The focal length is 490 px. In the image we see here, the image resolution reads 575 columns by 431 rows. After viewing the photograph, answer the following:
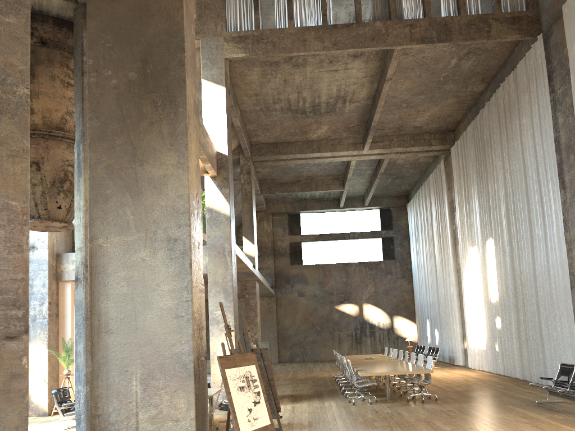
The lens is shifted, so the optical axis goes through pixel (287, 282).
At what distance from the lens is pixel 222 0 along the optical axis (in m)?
12.8

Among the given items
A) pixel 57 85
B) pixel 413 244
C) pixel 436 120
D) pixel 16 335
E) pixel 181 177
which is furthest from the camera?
pixel 413 244

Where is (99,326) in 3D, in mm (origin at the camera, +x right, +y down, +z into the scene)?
(-1952, 458, 5113)

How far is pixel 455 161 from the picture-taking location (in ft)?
62.7

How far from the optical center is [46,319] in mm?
12129

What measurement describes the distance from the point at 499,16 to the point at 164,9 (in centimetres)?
1034

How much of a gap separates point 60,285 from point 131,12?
8912mm

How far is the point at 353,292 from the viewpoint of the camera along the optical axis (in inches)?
1127

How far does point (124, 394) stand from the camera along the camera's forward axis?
5.03m

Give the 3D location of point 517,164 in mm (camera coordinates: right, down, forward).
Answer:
(6354, -3248, 13637)

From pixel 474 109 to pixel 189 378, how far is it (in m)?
16.0

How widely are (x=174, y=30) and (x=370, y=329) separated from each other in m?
24.4

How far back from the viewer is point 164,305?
5.11 m

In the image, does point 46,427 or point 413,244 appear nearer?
point 46,427

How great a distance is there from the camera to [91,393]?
16.6ft

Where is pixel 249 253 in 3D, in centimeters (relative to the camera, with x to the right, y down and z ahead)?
(-152, -114, 1949)

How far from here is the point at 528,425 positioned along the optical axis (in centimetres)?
829

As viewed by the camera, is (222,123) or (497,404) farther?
(222,123)

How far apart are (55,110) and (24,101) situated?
2872 millimetres

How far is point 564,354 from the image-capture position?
1172 centimetres

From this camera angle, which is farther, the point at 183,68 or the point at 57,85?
the point at 57,85

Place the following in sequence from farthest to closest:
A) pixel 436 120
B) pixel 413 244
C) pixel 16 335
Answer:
pixel 413 244 → pixel 436 120 → pixel 16 335

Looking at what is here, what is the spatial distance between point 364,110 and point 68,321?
39.0ft
